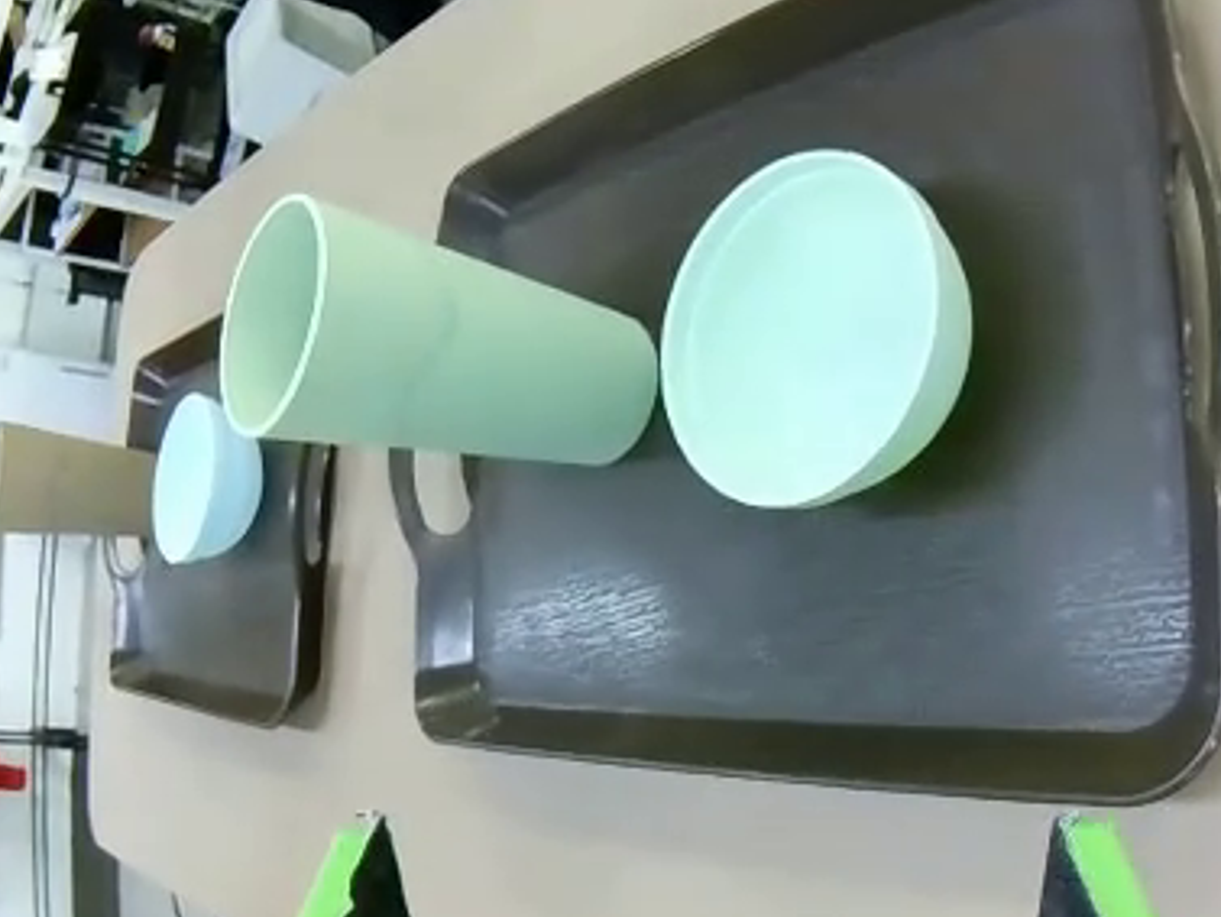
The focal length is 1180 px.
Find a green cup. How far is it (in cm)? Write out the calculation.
Pixel: (435, 358)
Edge pixels: (432, 450), (448, 250)
Apparent size = sqrt((448 - 432)^2 + (450 - 250)^2) = 201 px
Physical size: about 7.4 cm
Depth = focal length * physical size / apparent size = 1180 * 7.4 / 201 = 43.4 cm
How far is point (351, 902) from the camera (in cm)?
12.0
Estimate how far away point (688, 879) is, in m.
0.449
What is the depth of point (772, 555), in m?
0.430
